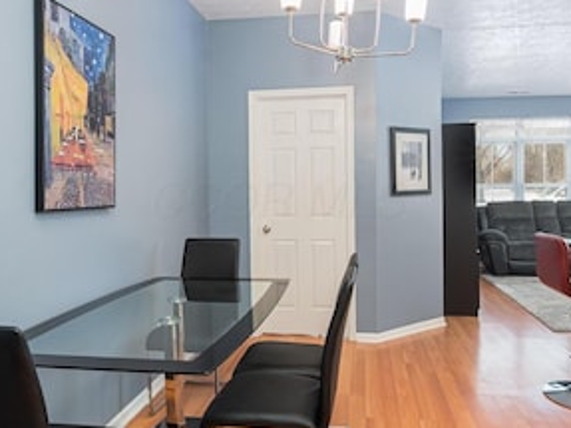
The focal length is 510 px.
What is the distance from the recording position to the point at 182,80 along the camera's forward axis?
3.62 metres

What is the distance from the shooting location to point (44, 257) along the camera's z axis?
2.08 metres

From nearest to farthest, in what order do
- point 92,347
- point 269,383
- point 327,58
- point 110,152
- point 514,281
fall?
point 92,347
point 269,383
point 110,152
point 327,58
point 514,281

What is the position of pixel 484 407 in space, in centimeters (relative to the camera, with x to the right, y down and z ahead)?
(111, 108, 289)

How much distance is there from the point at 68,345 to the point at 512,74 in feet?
20.0

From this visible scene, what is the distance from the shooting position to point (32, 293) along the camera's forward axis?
1994mm

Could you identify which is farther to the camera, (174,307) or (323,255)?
(323,255)

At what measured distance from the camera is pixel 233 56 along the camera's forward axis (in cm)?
413

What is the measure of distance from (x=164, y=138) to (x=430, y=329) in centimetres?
273

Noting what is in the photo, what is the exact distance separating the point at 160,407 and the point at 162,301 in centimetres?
96

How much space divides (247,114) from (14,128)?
2.42 metres

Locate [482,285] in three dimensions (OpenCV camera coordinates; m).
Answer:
(2.43, 0.87, 6.33)

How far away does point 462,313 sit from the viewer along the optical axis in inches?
189

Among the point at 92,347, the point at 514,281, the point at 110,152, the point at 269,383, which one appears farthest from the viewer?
the point at 514,281

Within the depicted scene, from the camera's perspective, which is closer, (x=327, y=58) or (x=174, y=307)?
(x=174, y=307)

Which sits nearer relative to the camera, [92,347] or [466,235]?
[92,347]

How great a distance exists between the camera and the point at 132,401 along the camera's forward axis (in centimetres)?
286

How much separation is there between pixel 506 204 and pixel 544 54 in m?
2.74

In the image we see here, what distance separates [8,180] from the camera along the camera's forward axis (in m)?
1.85

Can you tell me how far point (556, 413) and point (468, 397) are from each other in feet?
1.48

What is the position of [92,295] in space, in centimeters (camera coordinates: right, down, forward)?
(-94, 39, 245)

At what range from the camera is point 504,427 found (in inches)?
105

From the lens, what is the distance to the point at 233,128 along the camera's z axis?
4157mm
